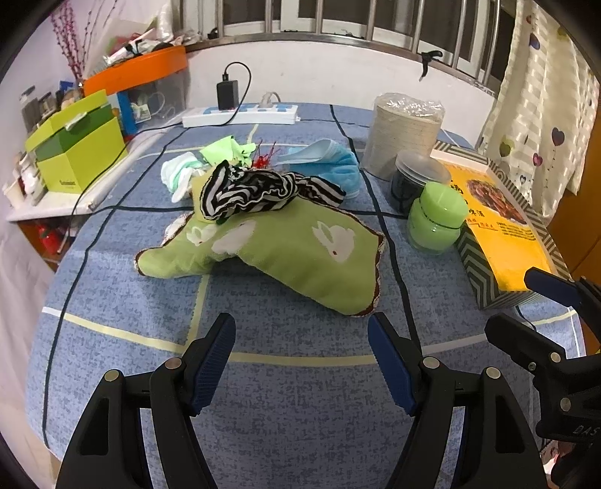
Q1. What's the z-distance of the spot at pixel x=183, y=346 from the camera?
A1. The spot at pixel x=183, y=346 is at a depth of 14.6 centimetres.

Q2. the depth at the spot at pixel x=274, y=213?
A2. The depth of the spot at pixel x=274, y=213 is 16.7 centimetres.

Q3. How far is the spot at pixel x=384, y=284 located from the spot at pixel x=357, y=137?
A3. The spot at pixel x=384, y=284 and the spot at pixel x=357, y=137 are 31.0 centimetres apart.

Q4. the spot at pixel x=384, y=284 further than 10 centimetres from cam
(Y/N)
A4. Y

